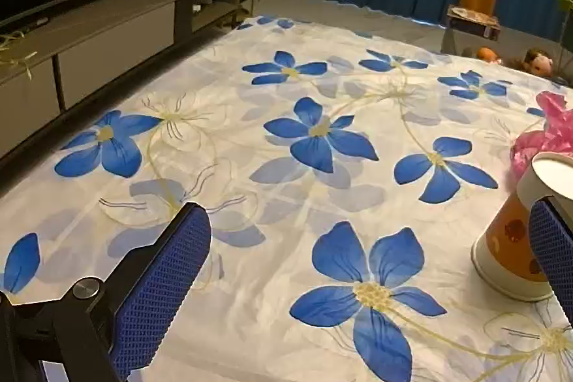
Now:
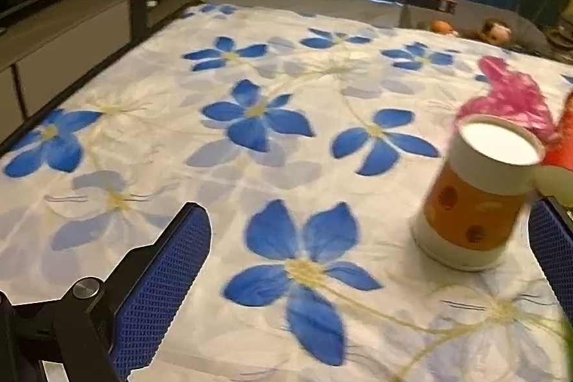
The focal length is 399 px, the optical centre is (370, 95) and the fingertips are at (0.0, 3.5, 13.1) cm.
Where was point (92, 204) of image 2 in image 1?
[151, 212]
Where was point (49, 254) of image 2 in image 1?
[105, 261]
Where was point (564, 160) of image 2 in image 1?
out of view
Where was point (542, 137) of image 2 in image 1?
out of view
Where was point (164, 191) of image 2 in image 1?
[228, 205]
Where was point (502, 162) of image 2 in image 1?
[570, 199]
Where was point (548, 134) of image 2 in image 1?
out of view
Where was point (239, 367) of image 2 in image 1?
out of view
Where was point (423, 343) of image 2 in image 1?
[483, 368]
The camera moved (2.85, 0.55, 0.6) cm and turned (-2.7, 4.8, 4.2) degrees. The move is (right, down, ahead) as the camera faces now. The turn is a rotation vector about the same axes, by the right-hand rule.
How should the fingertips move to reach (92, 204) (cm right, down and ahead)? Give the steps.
Same point in image 1: (151, 212)
Lens distortion: too large to triangulate
Estimated depth: about 20.9 cm
Right of the camera: about -18.4 cm
Down from the camera: about 7.2 cm
Offset = (right, down, depth) - fingertips = (-18.4, 7.2, 20.9) - (0.0, 3.5, 13.1) = (-18.4, 3.7, 7.8) cm
Would the fingertips close on that exact spot? no
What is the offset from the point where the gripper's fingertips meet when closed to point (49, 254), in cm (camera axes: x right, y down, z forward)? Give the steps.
Same point in image 1: (105, 261)
Lens distortion: too large to triangulate
Estimated depth: about 16.4 cm
Right of the camera: about -19.0 cm
Down from the camera: about 9.4 cm
Offset = (right, down, depth) - fingertips = (-19.0, 9.4, 16.4) - (0.0, 3.5, 13.1) = (-19.0, 5.9, 3.3) cm
Would the fingertips close on that exact spot? no
